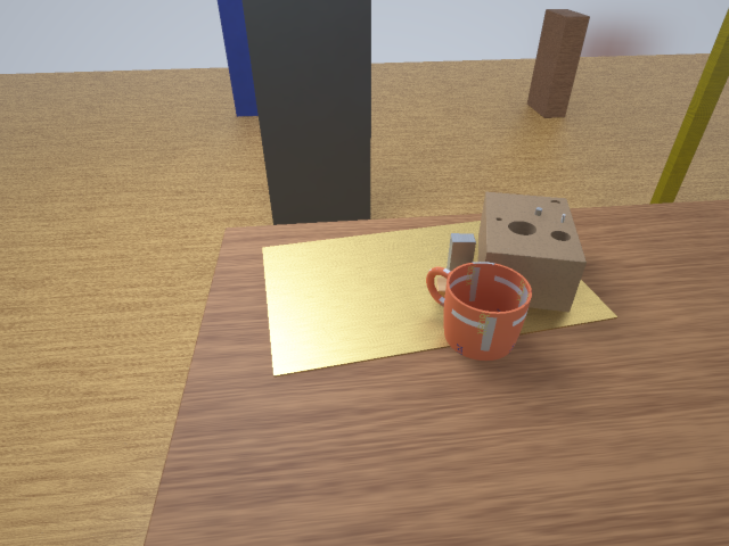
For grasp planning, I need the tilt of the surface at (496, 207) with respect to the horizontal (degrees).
0

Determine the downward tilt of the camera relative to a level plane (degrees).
37

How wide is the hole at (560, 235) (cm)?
2.4

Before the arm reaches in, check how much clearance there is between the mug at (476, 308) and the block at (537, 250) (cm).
1.7

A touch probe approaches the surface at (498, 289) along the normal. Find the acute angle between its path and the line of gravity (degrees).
88

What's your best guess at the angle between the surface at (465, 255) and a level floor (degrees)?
90

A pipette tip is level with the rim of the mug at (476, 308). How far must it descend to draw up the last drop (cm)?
7.2

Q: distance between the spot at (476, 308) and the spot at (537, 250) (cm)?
13.6

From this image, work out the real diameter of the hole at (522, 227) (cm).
3.5

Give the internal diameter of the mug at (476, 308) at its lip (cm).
8.5

